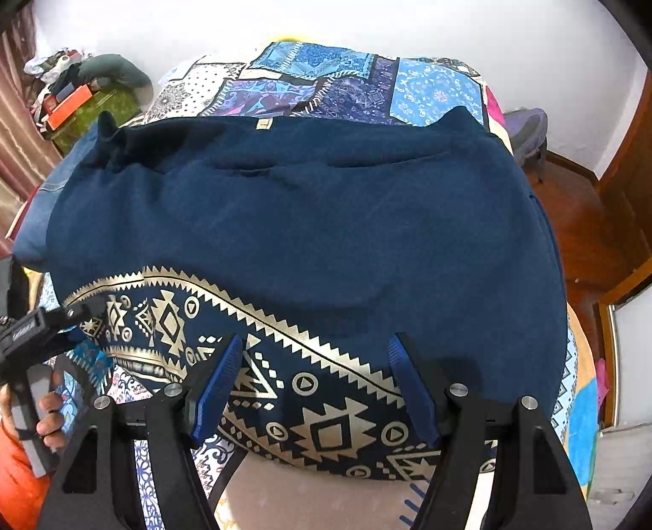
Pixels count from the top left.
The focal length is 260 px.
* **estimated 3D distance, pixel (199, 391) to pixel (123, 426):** 3.0 centimeters
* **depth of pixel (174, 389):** 6.7 centimeters
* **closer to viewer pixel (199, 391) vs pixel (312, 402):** pixel (199, 391)
